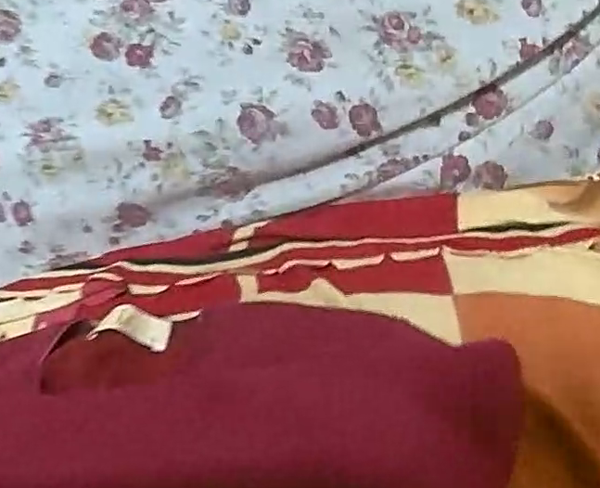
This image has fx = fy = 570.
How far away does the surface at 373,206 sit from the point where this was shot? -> 0.380 metres
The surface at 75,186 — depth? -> 0.394 metres
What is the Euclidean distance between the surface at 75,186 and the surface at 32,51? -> 0.122 metres
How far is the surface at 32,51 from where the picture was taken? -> 0.402 metres
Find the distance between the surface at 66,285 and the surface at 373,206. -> 0.231 metres
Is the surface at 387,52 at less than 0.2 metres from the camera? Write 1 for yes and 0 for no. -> 0
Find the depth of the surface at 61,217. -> 0.403 metres
